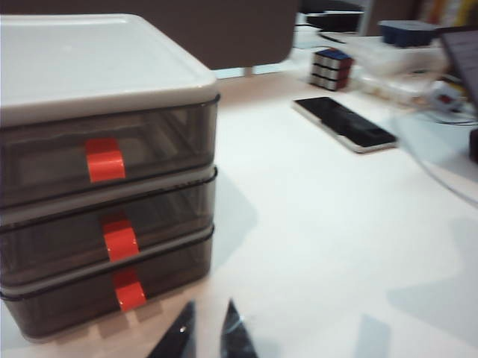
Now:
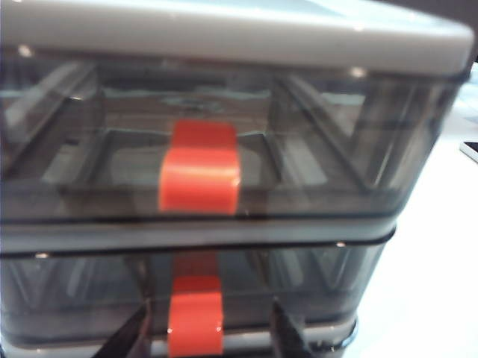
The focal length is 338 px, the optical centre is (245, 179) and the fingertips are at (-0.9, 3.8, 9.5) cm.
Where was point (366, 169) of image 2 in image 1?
[194, 144]
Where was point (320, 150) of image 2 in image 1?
[171, 135]
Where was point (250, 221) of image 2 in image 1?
[139, 181]
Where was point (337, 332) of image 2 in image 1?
[204, 233]
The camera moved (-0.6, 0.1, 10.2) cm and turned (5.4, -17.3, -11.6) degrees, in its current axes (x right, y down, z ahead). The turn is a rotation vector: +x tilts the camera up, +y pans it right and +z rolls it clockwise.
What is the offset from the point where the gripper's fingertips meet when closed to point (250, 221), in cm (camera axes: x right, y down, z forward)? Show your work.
In image 1: (139, 181)
Lens distortion: small, but the parallax is too slight for a reliable depth
Depth by eye ≈ 9.2 cm
Right of the camera = (x - centre x) · depth / focal length = (250 - 245) · 9.2 / 338 = 0.1 cm
Down from the camera = (y - centre y) · depth / focal length = (221 - 179) · 9.2 / 338 = 1.1 cm
Offset = (right, down, depth) - fingertips = (0.1, 1.1, 9.2) - (-0.9, 3.8, 9.5) = (1.0, -2.7, -0.3) cm
Between the fingers? no
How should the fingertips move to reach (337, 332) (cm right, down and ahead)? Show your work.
In image 1: (204, 233)
Lens distortion: small
Corrected for the turn = (204, 233) rotated by (-5.4, 17.3, 11.6) degrees = (293, 267)
Disparity in y = 267 - 332 = -65 px
Pixels from centre = 267 - 179 = 88 px
Depth = (focal length · move down - pixels from centre · move ahead) / disparity = (338 · 0.1 - 88 · 10.2) / (-65) = (33.8 - 897.6) / (-65) = -863.8 / (-65) = 13.3 cm
Right of the camera = (x - centre x) · depth / focal length = (337 - 245) · 13.3 / 338 = 3.6 cm
Down from the camera = (y - centre y) · depth / focal length = (332 - 179) · 13.3 / 338 = 6.0 cm
Offset = (right, down, depth) - fingertips = (3.6, 6.0, 13.3) - (-0.9, 3.8, 9.5) = (4.5, 2.2, 3.8) cm
Between the fingers? no
